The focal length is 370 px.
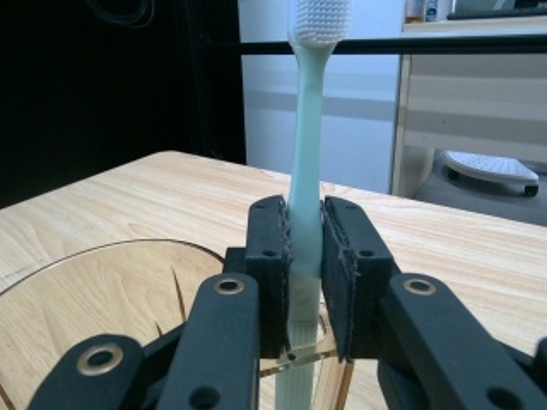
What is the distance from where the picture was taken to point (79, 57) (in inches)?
47.77

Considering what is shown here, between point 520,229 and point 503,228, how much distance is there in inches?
0.52

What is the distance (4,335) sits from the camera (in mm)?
108

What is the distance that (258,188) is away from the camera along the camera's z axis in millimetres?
427

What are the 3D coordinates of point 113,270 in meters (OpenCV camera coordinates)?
(-0.059, 0.024, 0.137)

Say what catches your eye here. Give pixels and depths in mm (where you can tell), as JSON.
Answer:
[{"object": "amber glass cup", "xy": [81, 315]}, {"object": "pale green toothbrush", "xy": [305, 171], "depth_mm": 107}]

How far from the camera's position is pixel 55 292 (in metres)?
0.125

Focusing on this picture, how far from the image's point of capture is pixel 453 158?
1.790m

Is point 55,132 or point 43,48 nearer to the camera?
point 43,48

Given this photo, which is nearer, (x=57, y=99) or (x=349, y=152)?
(x=57, y=99)

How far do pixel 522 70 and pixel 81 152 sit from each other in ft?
4.748

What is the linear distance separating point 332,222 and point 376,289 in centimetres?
2.6

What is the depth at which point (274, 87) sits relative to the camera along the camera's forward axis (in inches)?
61.16

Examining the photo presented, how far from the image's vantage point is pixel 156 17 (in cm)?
137.4

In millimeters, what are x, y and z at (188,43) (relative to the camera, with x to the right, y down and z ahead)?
(-312, -596, 1364)

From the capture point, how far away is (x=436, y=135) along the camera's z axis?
1308 mm

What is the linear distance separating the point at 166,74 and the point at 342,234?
153.8 centimetres

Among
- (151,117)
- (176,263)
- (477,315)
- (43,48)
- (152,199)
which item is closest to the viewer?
(176,263)
